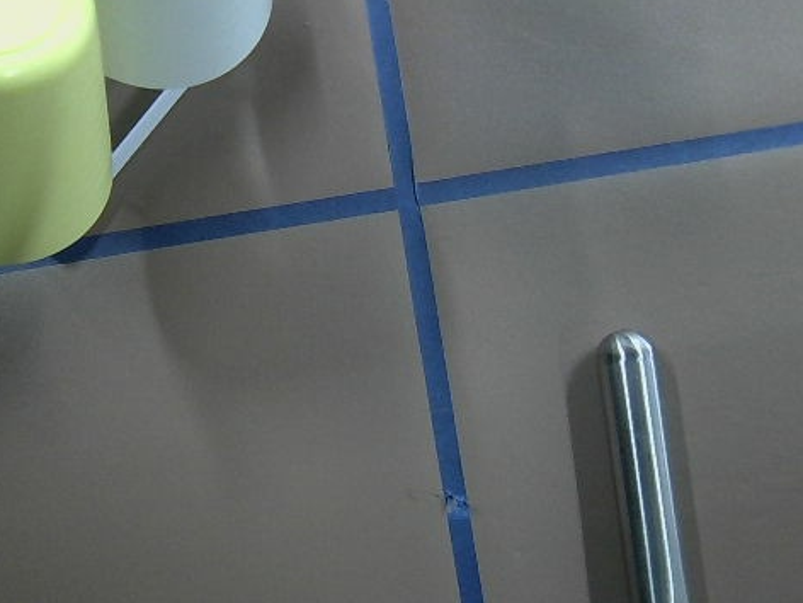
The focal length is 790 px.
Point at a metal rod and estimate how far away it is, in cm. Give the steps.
Location: (655, 537)
Endpoints: (626, 550), (682, 542)
Apparent span = sqrt((682 - 626)^2 + (550 - 542)^2) = 57 px
True span ≈ 2.2 cm
Depth = focal length * true span / apparent span = 790 * 2.2 / 57 = 30.5 cm
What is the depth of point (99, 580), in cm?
33.8
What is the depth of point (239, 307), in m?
0.337
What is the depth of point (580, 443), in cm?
34.0
